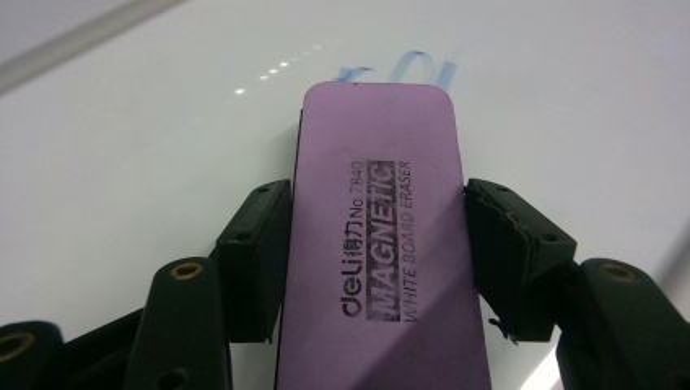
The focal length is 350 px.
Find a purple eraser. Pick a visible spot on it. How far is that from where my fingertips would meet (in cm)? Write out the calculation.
Where the fingertips would meet: pixel (377, 215), depth: about 11.2 cm
Purple eraser: pixel (381, 330), depth: about 7.6 cm
Forward = object depth - fingertip depth = 7.6 - 11.2 = -3.6 cm
Right of the fingertips: about -0.2 cm
Down from the fingertips: about 2.3 cm
Straight-line distance = sqrt(forward^2 + right^2 + down^2) = sqrt((-3.6)^2 + (-0.2)^2 + 2.3^2) = 4.3 cm
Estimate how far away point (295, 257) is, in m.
0.08
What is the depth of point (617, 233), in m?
0.13
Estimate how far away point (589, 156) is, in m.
0.14
